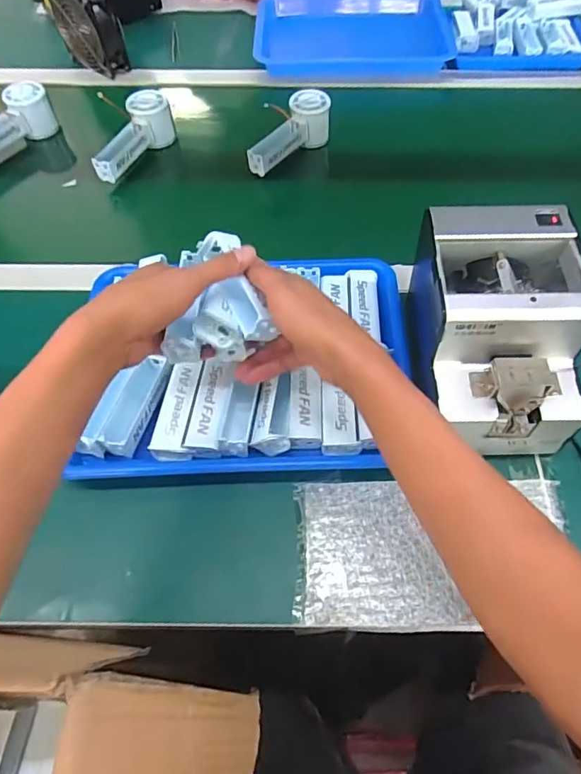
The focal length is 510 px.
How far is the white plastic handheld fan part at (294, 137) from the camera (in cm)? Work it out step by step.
Edges: (326, 93), (259, 177)
Actual span ≈ 15.1 cm
Span in the image = √((326 - 259)² + (177 - 93)²) = 107 px
Depth = focal length × actual span / span in the image = 510 × 15.1 / 107 = 72.0 cm
